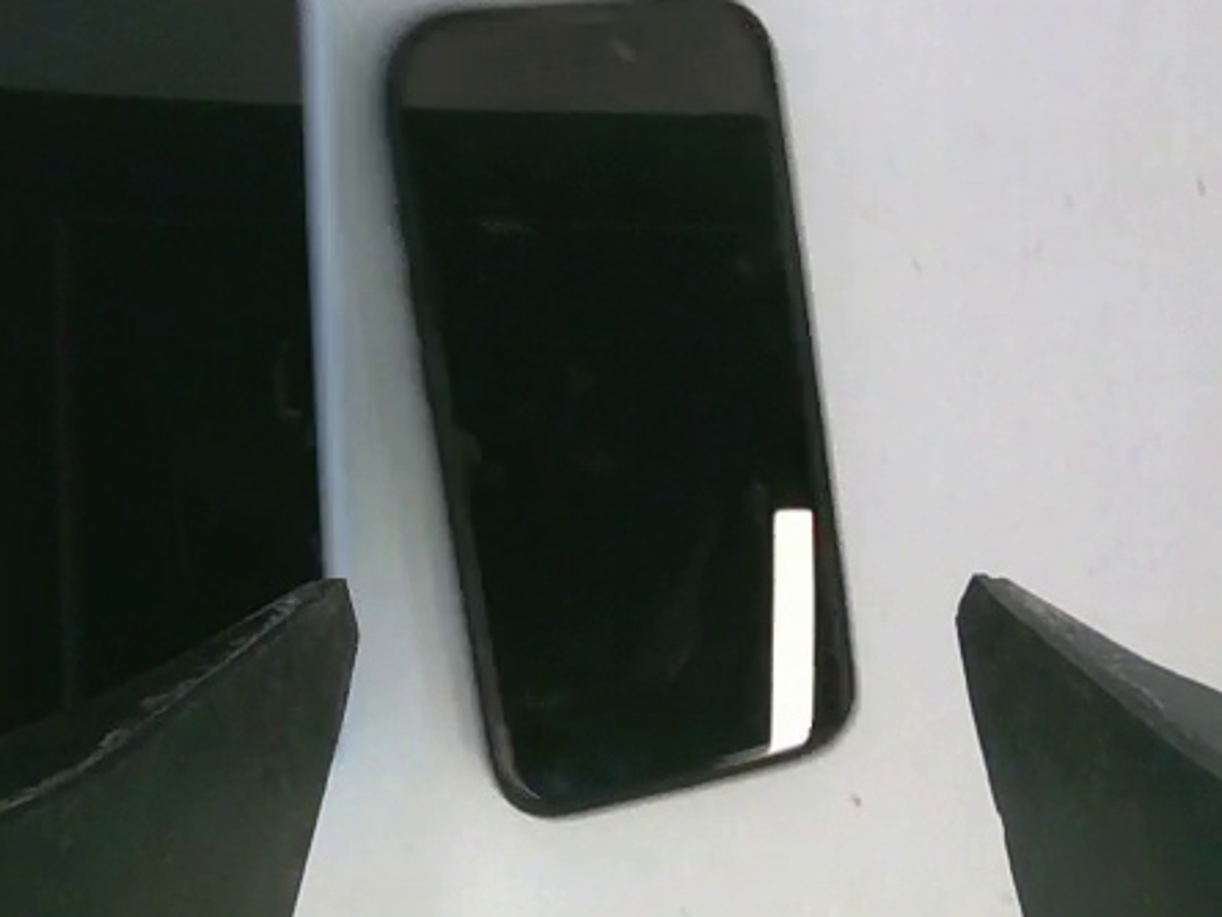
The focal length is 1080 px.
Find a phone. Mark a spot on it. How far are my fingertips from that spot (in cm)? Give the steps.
Where the fingertips would meet: pixel (653, 583), depth ≈ 14.9 cm
Phone: pixel (606, 265), depth ≈ 20.4 cm
Forward = object depth − fingertip depth = 20.4 − 14.9 = 5.5 cm
Right of the fingertips ≈ -1.0 cm
Down from the fingertips ≈ -5.3 cm
Total distance = √(forward² + right² + down²) = √(5.5² + (-1.0)² + (-5.3)²) = 7.7 cm
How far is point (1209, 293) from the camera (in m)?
0.250
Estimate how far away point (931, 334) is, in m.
0.231
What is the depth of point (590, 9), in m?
0.199
